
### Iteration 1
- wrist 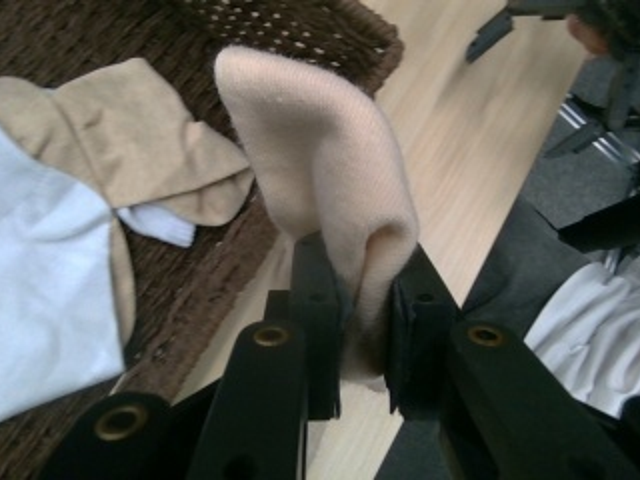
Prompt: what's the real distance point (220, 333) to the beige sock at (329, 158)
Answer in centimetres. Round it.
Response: 23 cm

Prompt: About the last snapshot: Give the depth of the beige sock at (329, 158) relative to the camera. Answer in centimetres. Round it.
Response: 8 cm

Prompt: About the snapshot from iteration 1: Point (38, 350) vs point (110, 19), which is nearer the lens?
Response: point (38, 350)


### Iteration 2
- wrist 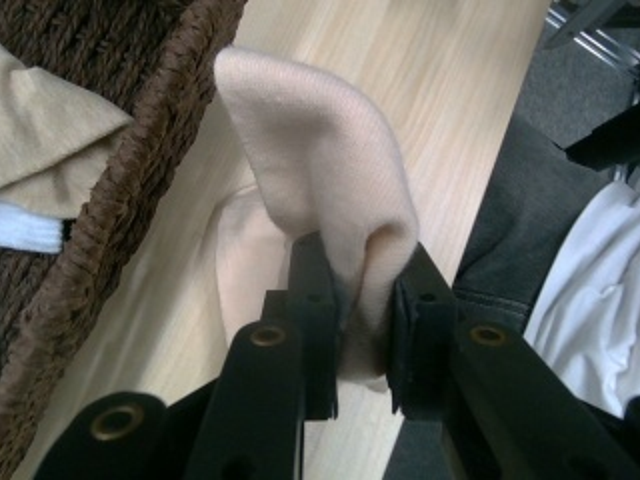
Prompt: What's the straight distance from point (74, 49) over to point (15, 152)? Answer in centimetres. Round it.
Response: 7 cm

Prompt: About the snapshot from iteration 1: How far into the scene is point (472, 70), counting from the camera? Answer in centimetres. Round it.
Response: 38 cm


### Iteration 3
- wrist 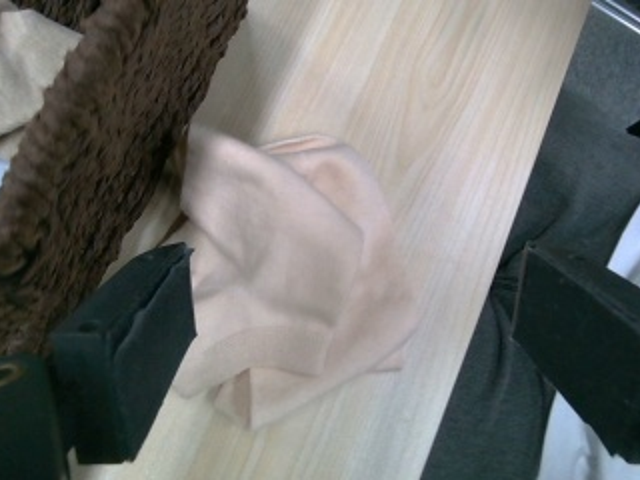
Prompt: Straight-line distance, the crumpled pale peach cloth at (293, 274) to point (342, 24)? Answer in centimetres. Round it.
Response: 14 cm

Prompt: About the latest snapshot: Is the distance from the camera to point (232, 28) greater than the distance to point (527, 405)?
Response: no

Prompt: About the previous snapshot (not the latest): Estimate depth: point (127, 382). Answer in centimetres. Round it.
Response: 21 cm

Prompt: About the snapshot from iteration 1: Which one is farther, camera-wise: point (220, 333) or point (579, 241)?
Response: point (579, 241)

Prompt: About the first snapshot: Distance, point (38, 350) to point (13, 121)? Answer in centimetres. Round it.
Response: 12 cm

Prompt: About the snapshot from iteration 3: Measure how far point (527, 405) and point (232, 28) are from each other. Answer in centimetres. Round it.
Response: 30 cm

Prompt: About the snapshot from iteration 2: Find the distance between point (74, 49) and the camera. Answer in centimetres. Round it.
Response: 20 cm

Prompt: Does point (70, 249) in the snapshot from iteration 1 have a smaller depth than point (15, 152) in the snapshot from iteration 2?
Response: no

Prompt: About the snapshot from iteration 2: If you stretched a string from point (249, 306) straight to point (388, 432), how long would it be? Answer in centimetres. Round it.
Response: 11 cm

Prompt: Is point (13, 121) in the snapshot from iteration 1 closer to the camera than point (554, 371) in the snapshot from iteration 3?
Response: no

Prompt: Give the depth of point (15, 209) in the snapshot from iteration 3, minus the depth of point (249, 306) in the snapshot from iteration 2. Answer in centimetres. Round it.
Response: -13 cm

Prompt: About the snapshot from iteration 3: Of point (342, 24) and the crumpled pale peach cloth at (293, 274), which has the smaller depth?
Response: the crumpled pale peach cloth at (293, 274)

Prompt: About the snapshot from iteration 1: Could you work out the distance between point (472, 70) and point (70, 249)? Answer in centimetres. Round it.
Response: 35 cm

